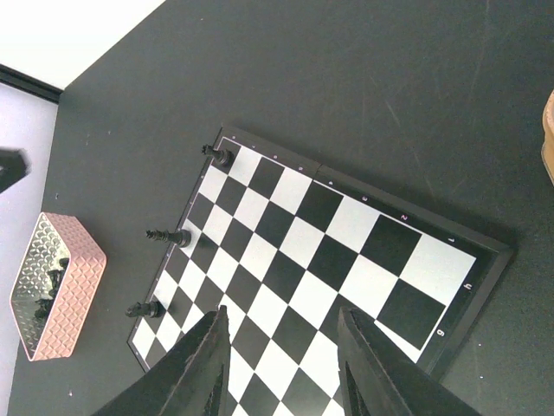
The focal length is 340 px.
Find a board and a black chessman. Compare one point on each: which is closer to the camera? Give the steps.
Board: at (297, 242), depth: about 27.0 cm
Black chessman: at (222, 156), depth: about 33.6 cm
Comparison: 27.0 < 33.6
Closer to the camera: board
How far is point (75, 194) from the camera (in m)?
0.61
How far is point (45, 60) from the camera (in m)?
0.72
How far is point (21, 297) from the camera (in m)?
0.58
